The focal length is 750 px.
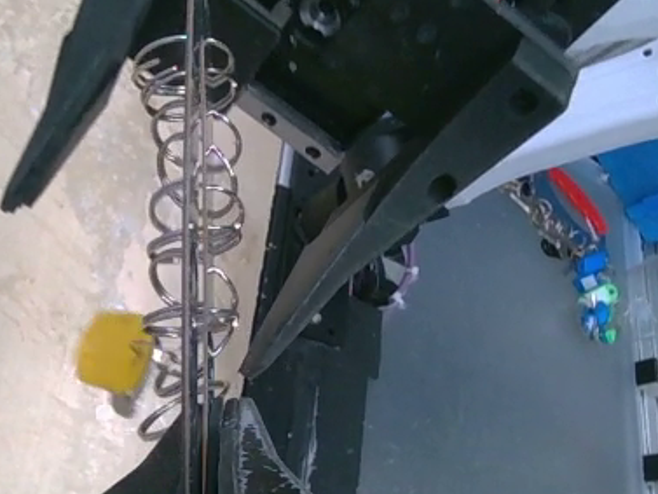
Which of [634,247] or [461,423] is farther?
[634,247]

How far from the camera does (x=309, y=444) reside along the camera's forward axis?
58.1cm

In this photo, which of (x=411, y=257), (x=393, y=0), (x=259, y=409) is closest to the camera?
(x=393, y=0)

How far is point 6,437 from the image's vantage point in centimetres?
44.6

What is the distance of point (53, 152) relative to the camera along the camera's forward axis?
0.205 metres

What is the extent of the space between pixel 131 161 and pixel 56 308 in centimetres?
13.9

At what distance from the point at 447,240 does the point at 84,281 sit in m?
0.392

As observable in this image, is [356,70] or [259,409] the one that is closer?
[356,70]

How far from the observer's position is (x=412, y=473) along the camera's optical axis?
63.7 centimetres

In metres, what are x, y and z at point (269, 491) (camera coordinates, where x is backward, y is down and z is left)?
(-0.095, 0.032, 0.008)

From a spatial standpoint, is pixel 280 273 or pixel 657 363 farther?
pixel 657 363

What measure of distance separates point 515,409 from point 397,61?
58.8 cm

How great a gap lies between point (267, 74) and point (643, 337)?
2.629 feet

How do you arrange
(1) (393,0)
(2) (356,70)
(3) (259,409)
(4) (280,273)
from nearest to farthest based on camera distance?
1. (1) (393,0)
2. (2) (356,70)
3. (3) (259,409)
4. (4) (280,273)

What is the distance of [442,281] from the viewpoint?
0.752 m

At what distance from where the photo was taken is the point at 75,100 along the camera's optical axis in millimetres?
203

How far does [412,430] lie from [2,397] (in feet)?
1.149

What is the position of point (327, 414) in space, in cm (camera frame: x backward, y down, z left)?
(-60.2, 13.6, 0.3)

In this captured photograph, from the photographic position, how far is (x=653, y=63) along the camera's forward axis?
49.1cm

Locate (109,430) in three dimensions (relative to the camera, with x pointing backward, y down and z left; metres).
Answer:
(-0.489, 0.124, 0.149)

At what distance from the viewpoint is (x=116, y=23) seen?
0.201m

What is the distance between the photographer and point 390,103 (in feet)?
0.791

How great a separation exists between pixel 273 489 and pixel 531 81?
0.481ft
